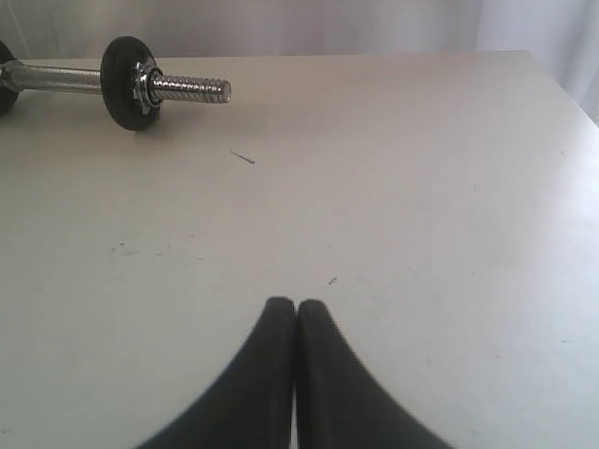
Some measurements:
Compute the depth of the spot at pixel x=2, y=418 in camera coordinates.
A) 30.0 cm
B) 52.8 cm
A) 30.0 cm
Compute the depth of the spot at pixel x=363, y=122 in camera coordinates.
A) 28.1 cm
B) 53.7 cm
B) 53.7 cm
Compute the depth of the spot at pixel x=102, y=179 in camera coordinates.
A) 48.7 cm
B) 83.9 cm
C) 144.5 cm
A) 48.7 cm
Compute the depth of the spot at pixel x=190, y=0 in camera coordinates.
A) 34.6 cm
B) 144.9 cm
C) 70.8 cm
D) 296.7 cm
C) 70.8 cm
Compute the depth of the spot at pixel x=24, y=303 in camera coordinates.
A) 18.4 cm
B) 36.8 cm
B) 36.8 cm
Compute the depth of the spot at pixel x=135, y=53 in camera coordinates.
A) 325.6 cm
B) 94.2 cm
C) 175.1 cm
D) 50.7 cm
D) 50.7 cm
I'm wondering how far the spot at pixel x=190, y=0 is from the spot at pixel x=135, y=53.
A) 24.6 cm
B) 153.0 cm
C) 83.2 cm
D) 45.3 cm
A) 24.6 cm
